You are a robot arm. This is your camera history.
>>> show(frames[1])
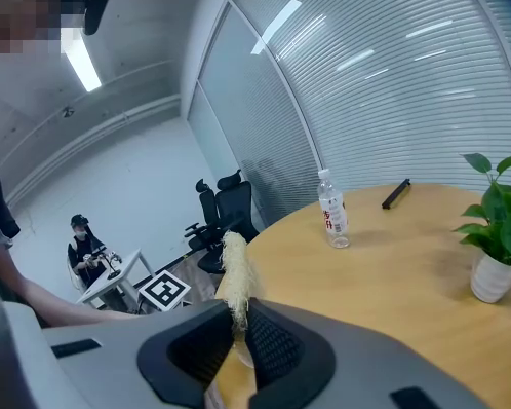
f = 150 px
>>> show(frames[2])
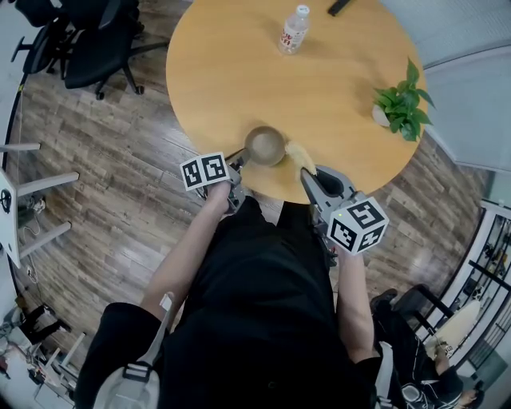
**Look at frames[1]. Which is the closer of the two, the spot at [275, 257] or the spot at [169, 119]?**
The spot at [275, 257].

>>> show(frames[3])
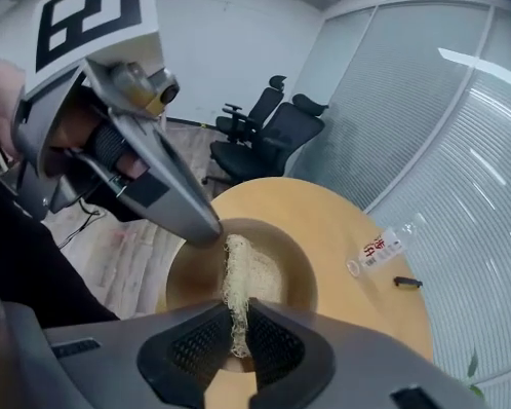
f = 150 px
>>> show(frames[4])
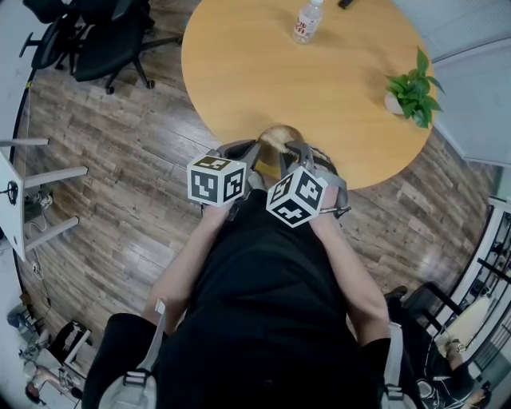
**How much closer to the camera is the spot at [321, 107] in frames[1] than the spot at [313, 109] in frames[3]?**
39.1 cm.

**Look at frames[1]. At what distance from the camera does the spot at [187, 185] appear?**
About 283.2 cm.

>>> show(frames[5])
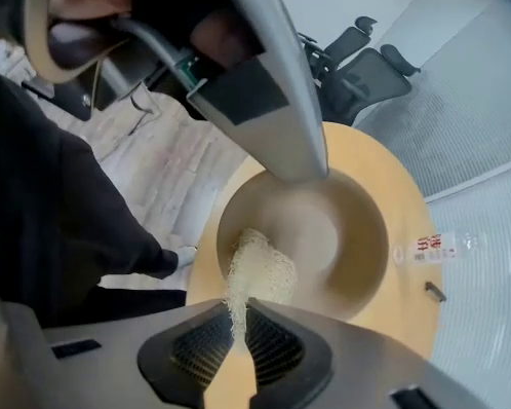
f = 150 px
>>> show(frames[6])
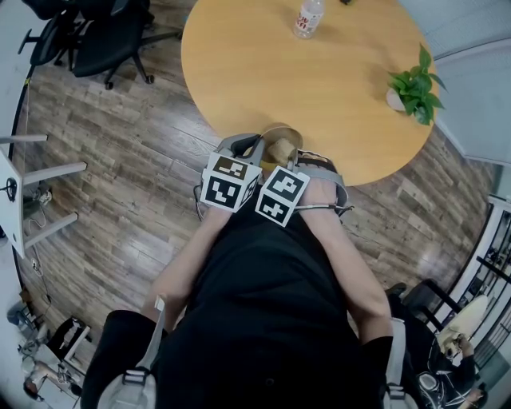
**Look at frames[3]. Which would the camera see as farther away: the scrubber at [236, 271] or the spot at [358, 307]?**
The spot at [358, 307].

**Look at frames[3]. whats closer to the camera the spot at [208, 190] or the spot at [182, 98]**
The spot at [208, 190].

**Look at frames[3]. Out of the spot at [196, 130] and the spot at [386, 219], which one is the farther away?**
The spot at [196, 130].

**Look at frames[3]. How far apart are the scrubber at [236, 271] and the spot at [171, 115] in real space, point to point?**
About 321.1 cm.

